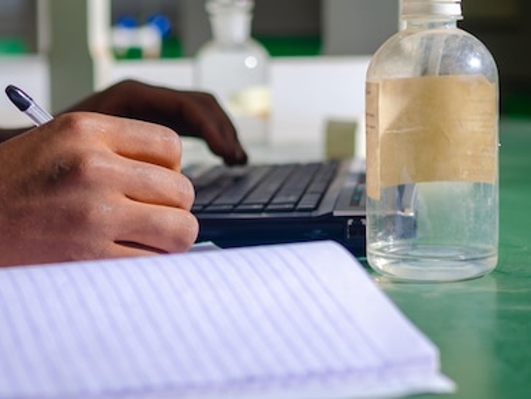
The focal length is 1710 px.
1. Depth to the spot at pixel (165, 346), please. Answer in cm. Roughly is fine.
70 centimeters
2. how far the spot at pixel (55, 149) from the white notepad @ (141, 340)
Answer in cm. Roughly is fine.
15 centimeters
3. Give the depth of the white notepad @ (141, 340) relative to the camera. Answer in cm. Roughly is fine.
71 centimeters
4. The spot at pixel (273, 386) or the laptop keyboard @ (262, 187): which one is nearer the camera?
the spot at pixel (273, 386)
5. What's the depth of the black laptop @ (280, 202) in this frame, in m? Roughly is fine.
0.96 meters
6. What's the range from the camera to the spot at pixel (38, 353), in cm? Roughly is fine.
70 centimeters
